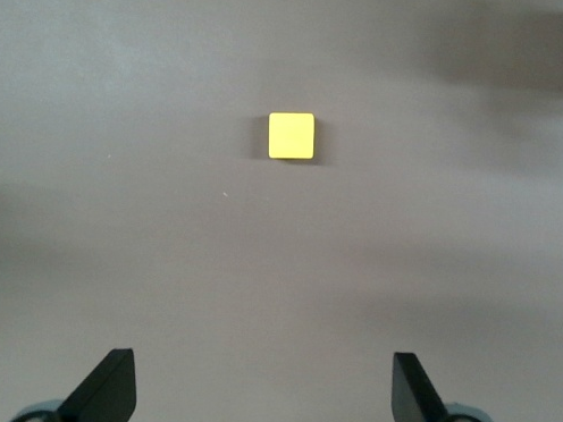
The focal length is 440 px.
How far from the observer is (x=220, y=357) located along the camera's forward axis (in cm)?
58.7

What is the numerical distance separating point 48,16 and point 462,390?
0.705 m

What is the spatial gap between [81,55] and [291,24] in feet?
0.829

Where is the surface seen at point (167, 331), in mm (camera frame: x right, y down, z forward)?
(-149, 158, 582)

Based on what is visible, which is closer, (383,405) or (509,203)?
(509,203)

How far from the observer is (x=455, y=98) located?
0.520 metres

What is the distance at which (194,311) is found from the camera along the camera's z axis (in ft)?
1.891

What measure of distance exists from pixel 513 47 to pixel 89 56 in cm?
50.7

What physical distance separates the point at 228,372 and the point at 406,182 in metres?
0.341

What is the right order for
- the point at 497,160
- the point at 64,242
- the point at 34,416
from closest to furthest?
the point at 34,416, the point at 497,160, the point at 64,242

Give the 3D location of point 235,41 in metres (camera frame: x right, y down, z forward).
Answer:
(-0.054, -0.201, 0.517)

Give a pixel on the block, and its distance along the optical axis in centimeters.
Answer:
(291, 136), 49.0 centimeters

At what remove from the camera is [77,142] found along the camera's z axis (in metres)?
0.544

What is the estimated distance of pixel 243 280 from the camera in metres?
0.567

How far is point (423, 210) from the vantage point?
1.788 feet

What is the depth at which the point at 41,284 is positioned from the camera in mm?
576

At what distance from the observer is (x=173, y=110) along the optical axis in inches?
21.01

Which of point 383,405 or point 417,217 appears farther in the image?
point 383,405
